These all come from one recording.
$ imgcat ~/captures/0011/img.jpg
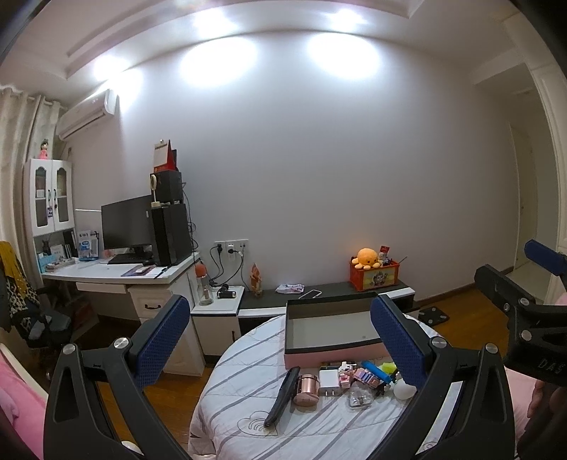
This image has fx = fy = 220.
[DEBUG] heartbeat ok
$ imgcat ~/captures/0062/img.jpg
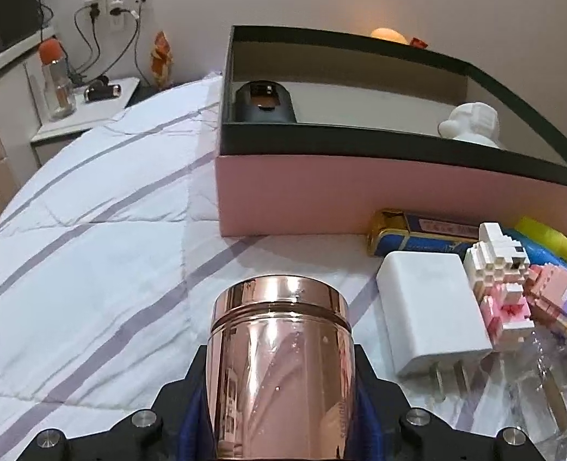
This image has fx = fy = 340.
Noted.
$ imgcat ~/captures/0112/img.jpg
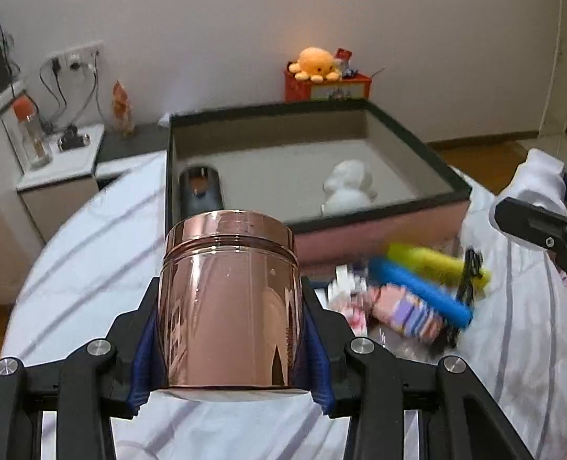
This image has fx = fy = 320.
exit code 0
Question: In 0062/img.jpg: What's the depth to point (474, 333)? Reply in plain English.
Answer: Point (474, 333) lies at roughly 0.4 feet from the camera.

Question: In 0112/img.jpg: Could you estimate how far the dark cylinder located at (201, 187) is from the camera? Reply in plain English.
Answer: The distance between the camera and the dark cylinder located at (201, 187) comes out to 1.1 feet.

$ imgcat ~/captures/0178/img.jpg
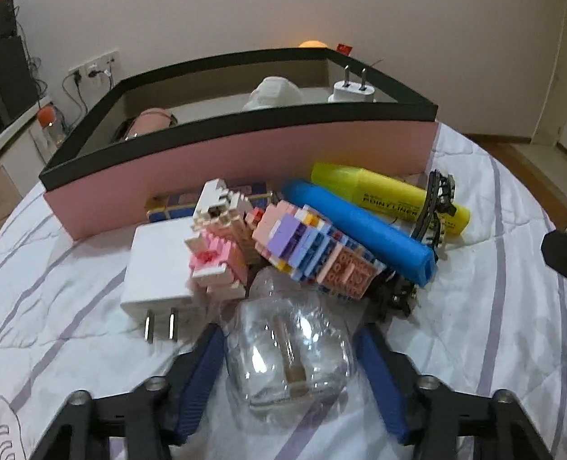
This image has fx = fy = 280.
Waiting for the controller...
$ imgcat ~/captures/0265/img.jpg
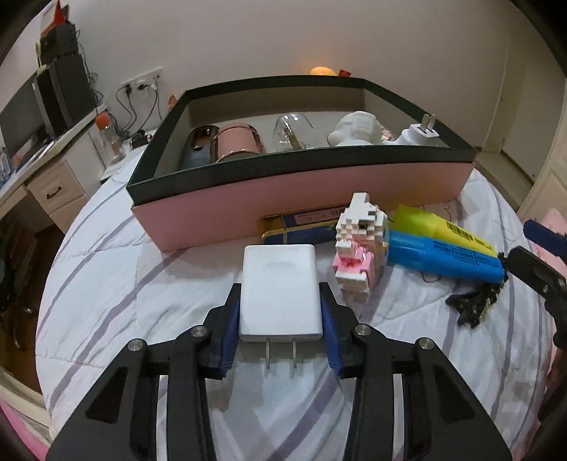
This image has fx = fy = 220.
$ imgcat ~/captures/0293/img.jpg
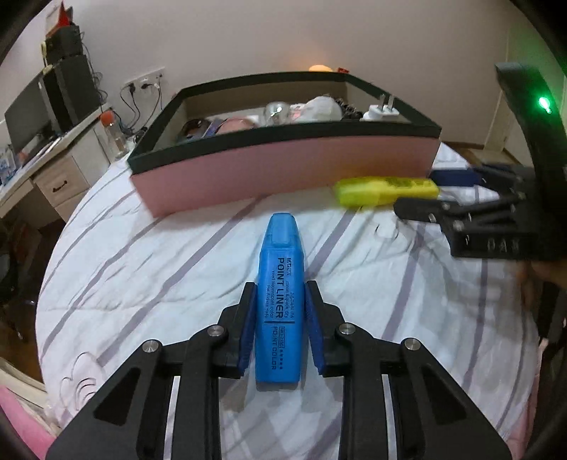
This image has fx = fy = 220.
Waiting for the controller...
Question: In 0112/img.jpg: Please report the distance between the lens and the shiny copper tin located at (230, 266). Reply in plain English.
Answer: Relative to the camera, the shiny copper tin located at (230, 266) sits at a depth of 0.3 feet.

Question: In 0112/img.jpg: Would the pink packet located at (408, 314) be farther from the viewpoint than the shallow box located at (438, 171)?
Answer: no

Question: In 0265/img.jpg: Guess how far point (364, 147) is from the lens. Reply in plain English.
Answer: Point (364, 147) is at a depth of 0.4 feet.

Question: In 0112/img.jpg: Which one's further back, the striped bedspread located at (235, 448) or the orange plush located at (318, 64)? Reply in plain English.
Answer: Of the striped bedspread located at (235, 448) and the orange plush located at (318, 64), the one farther from the camera is the orange plush.

